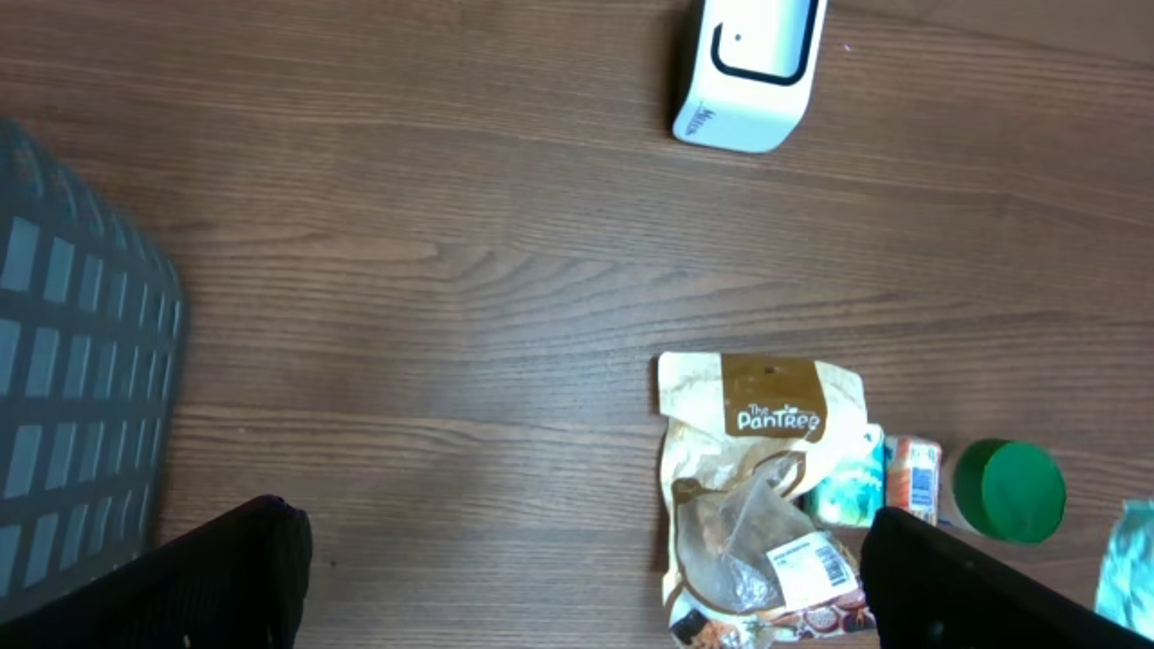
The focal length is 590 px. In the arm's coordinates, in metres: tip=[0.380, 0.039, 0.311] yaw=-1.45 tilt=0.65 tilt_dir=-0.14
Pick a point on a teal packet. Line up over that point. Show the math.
Teal packet: at (848, 496)
Spot straight below the gripper: (486, 451)
Offset right in the picture ≈ 0.257 m
Offset up in the picture ≈ -0.031 m
Picture right, in the arm's axes = (cos(yaw), sin(yaw)) = (cos(-1.45), sin(-1.45)) = (0.121, -0.993)
Picture up, in the arm's axes = (-sin(yaw), cos(yaw)) = (0.993, 0.121)
Move = offset right * picture right + offset up * picture up = 0.257 * (0.121, -0.993) + (-0.031) * (0.993, 0.121) = (0.000, -0.259) m
Goal = tip + move = (0.380, 0.039) + (0.000, -0.259) = (0.380, -0.220) m
Length of the move = sqrt(0.000^2 + (-0.259)^2) = 0.259 m
Lined up before the move (within 0.02 m)? 0.259 >= 0.02, so no
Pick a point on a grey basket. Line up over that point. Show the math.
Grey basket: at (94, 305)
Spot straight below the gripper: (486, 451)
Offset right in the picture ≈ -0.179 m
Offset up in the picture ≈ 0.067 m
Picture right, in the arm's axes = (cos(yaw), sin(yaw)) = (cos(-1.45), sin(-1.45)) = (0.121, -0.993)
Picture up, in the arm's axes = (-sin(yaw), cos(yaw)) = (0.993, 0.121)
Move = offset right * picture right + offset up * picture up = -0.179 * (0.121, -0.993) + 0.067 * (0.993, 0.121) = (0.045, 0.186) m
Goal = tip + move = (0.380, 0.039) + (0.045, 0.186) = (0.425, 0.225) m
Length of the move = sqrt(0.045^2 + 0.186^2) = 0.191 m
Lined up before the move (within 0.02 m)? 0.191 >= 0.02, so no
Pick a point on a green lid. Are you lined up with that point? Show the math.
Green lid: at (1007, 475)
Spot straight below the gripper: (486, 451)
Offset right in the picture ≈ 0.334 m
Offset up in the picture ≈ -0.012 m
Picture right, in the arm's axes = (cos(yaw), sin(yaw)) = (cos(-1.45), sin(-1.45)) = (0.121, -0.993)
Picture up, in the arm's axes = (-sin(yaw), cos(yaw)) = (0.993, 0.121)
Move = offset right * picture right + offset up * picture up = 0.334 * (0.121, -0.993) + (-0.012) * (0.993, 0.121) = (0.028, -0.333) m
Goal = tip + move = (0.380, 0.039) + (0.028, -0.333) = (0.408, -0.294) m
Length of the move = sqrt(0.028^2 + (-0.333)^2) = 0.334 m
Lined up (within 0.02 m)? 0.334 >= 0.02, so no
